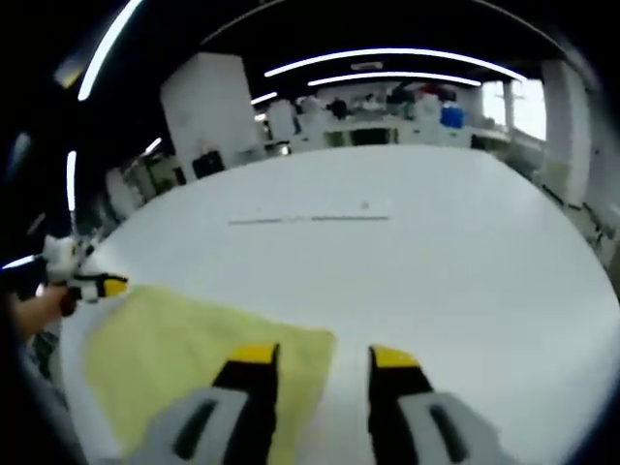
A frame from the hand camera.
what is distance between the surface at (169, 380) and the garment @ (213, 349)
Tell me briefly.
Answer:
The distance of the surface at (169, 380) from the garment @ (213, 349) is about 6.4 cm.
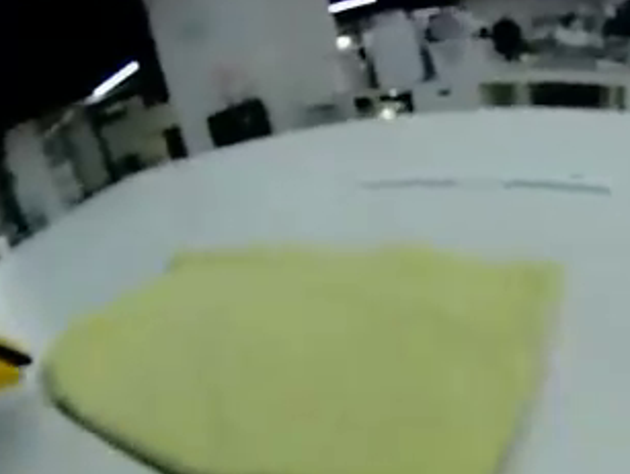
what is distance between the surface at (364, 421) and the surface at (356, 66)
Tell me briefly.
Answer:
The distance of the surface at (364, 421) from the surface at (356, 66) is about 274.4 cm.
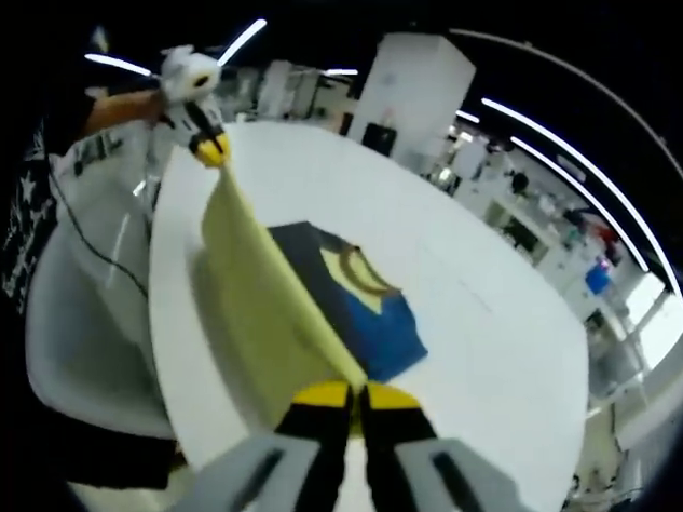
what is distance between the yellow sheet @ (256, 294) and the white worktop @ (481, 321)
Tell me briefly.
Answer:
The distance of the yellow sheet @ (256, 294) from the white worktop @ (481, 321) is about 42.4 cm.
